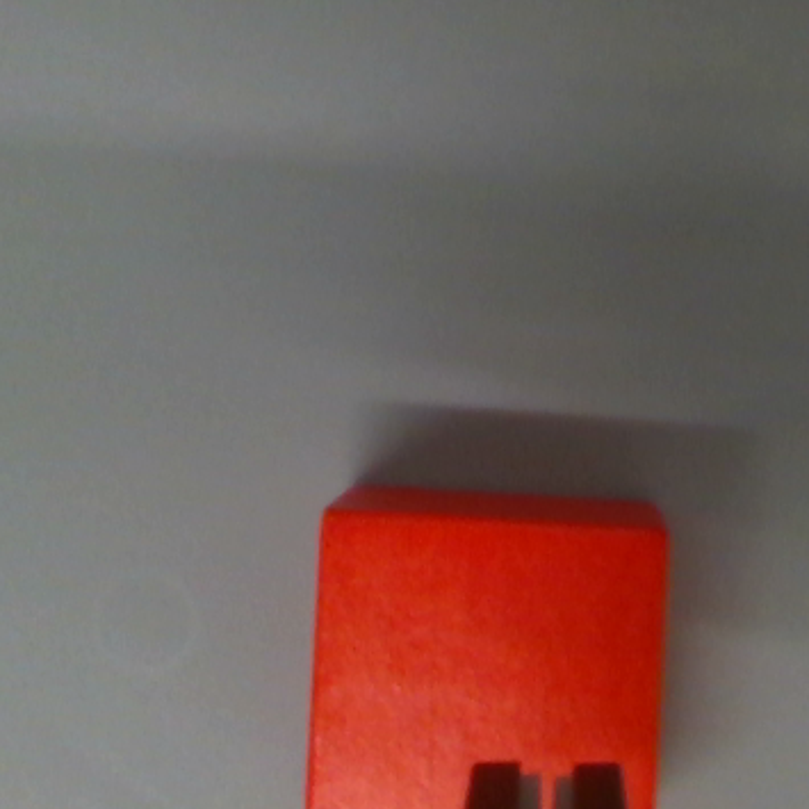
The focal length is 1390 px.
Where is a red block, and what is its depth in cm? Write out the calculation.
Position in the image: (488, 625)
Edge pixels: (315, 667), (659, 685)
Apparent size = √((659 − 315)² + (685 − 667)²) = 344 px
Physical size ≈ 4.4 cm
Depth = focal length × physical size ÷ apparent size = 1390 × 4.4 ÷ 344 = 17.8 cm
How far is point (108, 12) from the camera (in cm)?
19.8
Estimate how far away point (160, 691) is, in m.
0.202
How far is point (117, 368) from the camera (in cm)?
20.0
